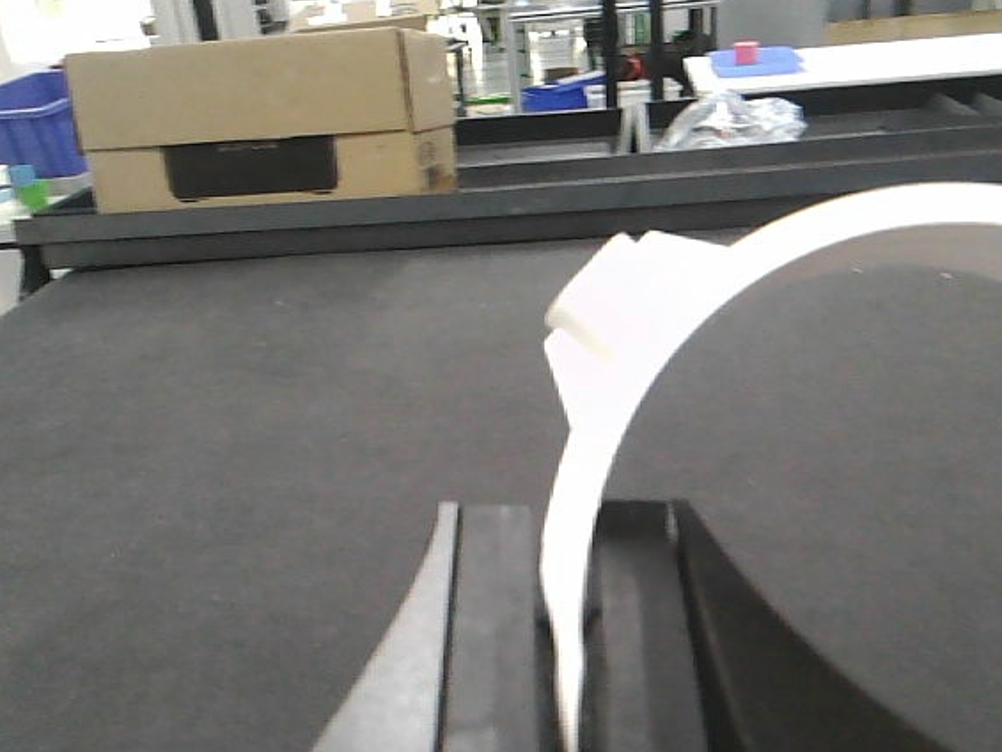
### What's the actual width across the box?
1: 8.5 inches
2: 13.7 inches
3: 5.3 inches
1: 8.5 inches

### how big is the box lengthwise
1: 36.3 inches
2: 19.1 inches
2: 19.1 inches

